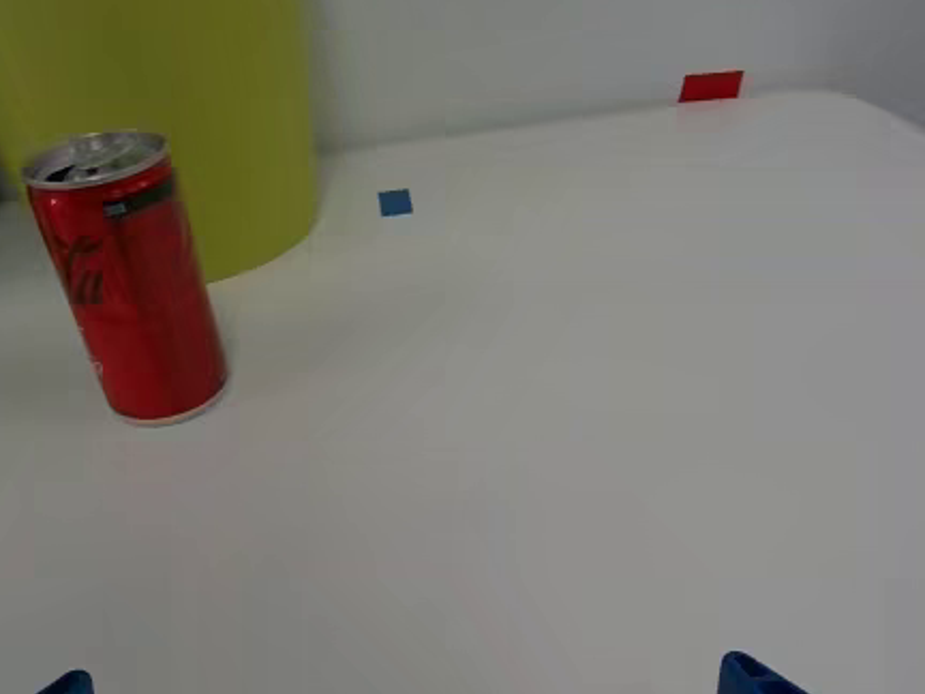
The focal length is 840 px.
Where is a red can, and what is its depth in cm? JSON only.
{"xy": [129, 277], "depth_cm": 30.2}
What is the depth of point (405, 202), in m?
0.502
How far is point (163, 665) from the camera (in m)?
0.249
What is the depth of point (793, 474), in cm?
28.9
